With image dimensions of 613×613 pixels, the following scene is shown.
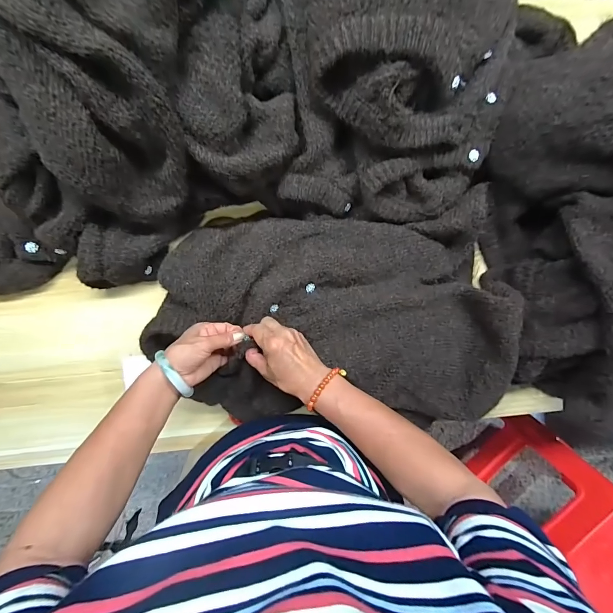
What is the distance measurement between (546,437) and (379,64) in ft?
4.444

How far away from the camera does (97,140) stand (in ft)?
1.148

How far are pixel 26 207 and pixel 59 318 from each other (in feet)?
1.060

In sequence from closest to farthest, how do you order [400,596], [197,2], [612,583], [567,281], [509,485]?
[400,596], [197,2], [567,281], [612,583], [509,485]

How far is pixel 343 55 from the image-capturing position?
354 millimetres

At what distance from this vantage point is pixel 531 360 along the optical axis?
1.541ft

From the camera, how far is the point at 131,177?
40.1 cm

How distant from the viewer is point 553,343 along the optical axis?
1.493 feet

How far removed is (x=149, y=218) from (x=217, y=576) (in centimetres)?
40.6

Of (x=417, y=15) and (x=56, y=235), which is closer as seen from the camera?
(x=417, y=15)

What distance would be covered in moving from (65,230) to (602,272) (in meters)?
0.694

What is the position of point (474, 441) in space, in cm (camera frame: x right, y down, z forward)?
(67.9, 54.3, 130.3)

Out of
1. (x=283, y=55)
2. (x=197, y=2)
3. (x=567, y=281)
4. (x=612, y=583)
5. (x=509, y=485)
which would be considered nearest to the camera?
(x=197, y=2)

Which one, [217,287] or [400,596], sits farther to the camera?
[217,287]

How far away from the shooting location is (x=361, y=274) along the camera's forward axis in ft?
1.615

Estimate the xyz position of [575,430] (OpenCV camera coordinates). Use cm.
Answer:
(108.5, 50.1, 130.3)

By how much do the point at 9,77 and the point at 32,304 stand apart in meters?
0.419

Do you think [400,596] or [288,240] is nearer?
[400,596]

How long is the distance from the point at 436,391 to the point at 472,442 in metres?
1.011

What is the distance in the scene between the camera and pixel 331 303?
1.587ft

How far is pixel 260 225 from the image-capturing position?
496 millimetres

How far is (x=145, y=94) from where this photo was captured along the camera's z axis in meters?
0.329

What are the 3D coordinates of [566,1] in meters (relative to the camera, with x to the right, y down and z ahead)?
(0.417, -0.488, 0.518)
